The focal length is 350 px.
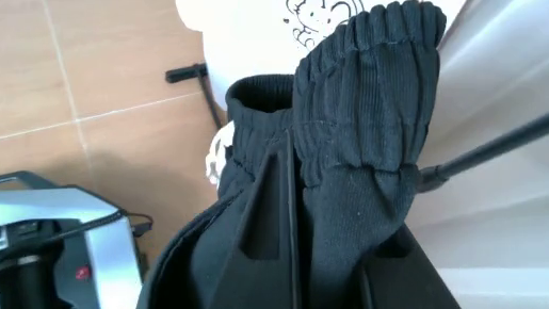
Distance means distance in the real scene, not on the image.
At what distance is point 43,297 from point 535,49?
1.15m

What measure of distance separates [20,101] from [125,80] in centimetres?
33.2

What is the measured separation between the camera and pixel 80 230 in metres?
0.84

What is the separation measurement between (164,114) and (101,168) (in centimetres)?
28.8

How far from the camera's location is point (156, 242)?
1.14 metres

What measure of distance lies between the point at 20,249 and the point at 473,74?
1.11 metres

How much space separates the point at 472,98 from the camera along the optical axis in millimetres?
729

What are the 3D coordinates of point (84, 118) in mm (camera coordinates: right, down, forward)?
(-649, -122, 1197)

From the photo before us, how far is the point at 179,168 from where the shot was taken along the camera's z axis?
1.24 m

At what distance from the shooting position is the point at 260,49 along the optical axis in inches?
30.89

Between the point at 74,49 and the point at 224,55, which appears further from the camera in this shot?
the point at 74,49

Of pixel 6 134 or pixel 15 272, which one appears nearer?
pixel 15 272

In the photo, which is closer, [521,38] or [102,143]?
[521,38]

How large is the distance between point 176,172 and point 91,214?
40.2 cm

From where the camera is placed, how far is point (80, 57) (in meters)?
1.26

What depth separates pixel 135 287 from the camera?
2.770 feet

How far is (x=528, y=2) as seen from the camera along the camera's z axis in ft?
1.78

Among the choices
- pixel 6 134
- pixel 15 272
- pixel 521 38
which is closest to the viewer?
pixel 521 38

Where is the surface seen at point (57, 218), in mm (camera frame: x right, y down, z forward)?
(-528, 157, 841)

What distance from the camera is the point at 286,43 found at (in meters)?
0.76

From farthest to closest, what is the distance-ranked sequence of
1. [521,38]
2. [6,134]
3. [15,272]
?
[6,134] > [15,272] > [521,38]

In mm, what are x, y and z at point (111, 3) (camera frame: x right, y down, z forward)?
(-632, -584, 1363)

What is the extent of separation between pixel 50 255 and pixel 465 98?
40.94 inches
